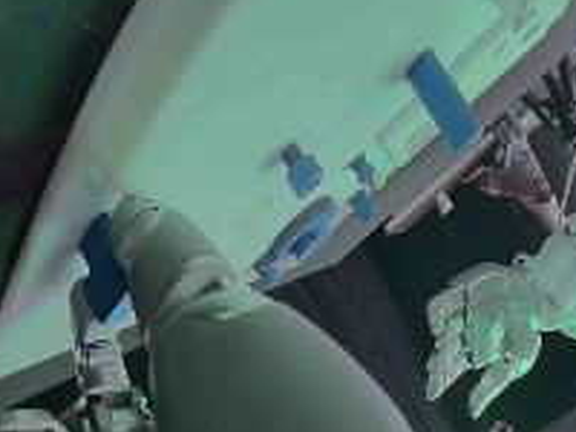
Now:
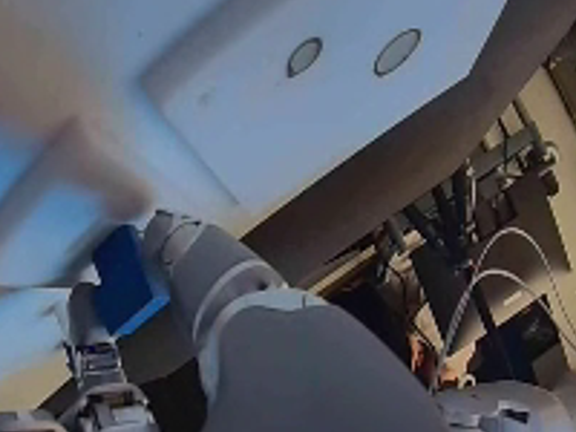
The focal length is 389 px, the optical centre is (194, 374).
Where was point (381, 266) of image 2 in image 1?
[501, 151]
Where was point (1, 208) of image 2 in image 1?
[401, 112]
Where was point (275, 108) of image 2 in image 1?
[484, 67]
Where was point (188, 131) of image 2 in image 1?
[461, 81]
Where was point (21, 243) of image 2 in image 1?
[405, 126]
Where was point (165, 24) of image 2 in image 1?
[465, 47]
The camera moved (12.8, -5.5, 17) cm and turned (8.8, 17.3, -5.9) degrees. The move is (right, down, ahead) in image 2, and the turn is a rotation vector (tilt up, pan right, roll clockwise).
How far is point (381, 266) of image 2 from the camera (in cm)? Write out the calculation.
In image 1: (501, 151)
Lens distortion: too large to triangulate
Depth ≈ 139.9 cm
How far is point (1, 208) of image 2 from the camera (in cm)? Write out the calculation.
In image 1: (401, 112)
Lens distortion: too large to triangulate
Depth ≈ 9.3 cm
